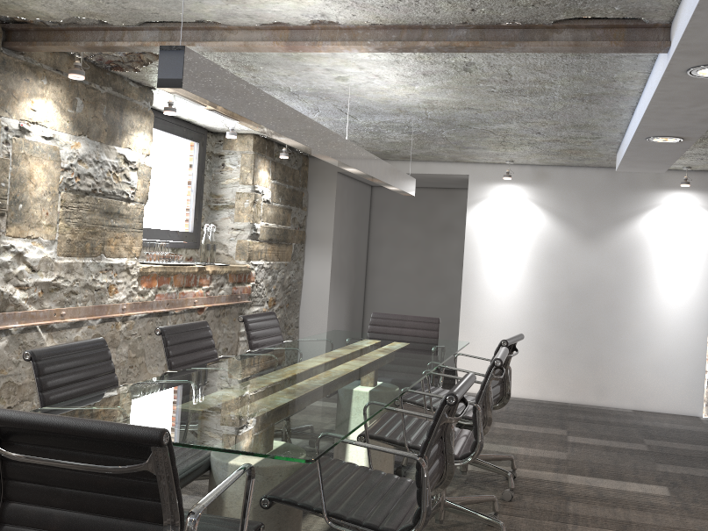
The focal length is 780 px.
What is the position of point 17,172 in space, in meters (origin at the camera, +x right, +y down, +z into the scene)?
(-1.58, -0.44, 3.70)

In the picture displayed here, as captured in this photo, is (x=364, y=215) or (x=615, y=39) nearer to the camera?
(x=615, y=39)

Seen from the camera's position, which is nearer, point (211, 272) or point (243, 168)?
point (211, 272)

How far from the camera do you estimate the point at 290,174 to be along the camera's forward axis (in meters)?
7.17

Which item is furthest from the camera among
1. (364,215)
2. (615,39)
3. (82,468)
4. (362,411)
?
(364,215)

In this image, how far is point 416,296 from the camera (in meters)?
8.78

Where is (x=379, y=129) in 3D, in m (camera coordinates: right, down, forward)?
(0.19, -1.00, 5.71)

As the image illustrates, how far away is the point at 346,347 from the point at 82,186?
1.65 m

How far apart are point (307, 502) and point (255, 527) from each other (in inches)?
11.2

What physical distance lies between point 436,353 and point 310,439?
2.19 metres

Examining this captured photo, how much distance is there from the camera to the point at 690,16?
2.33 meters

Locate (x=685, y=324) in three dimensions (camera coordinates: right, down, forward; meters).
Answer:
(2.91, 0.52, 6.74)

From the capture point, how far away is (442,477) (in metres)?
2.74

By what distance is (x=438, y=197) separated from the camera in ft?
28.6

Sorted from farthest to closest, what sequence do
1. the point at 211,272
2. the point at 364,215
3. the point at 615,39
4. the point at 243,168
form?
the point at 364,215 → the point at 243,168 → the point at 211,272 → the point at 615,39

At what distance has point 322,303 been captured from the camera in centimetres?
764

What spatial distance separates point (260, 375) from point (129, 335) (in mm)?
1833

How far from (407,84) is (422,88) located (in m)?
0.10

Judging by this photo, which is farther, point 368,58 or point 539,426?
point 539,426

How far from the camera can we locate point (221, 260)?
21.1ft

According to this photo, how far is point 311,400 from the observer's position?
2.71 metres

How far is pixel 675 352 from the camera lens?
6.76m

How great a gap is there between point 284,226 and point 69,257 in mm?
3123
